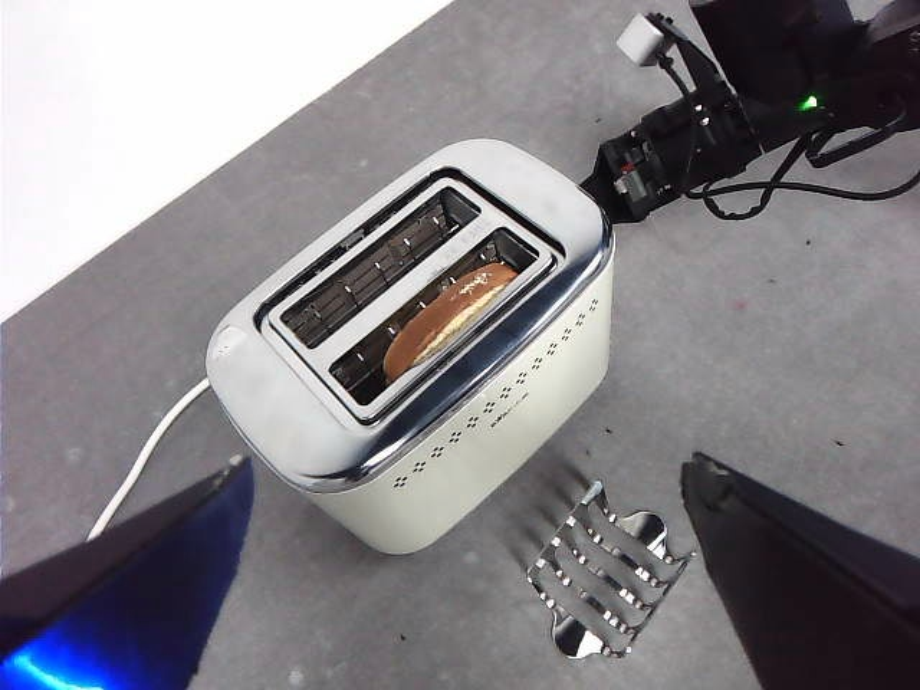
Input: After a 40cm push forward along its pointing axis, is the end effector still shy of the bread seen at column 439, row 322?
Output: No.
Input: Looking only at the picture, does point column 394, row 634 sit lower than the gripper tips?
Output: Yes.
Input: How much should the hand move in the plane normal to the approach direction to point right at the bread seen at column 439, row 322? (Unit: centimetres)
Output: It's 1.8cm to the left and 4.7cm down in the gripper's frame.
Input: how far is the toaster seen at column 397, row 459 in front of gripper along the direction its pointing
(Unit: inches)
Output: Still 7.5in.
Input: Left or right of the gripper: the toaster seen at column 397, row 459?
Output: I'm going with left.
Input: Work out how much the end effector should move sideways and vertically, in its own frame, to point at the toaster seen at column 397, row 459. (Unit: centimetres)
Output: Move 3.9cm to the left and 10.7cm down.
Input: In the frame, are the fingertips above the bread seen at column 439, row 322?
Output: No.
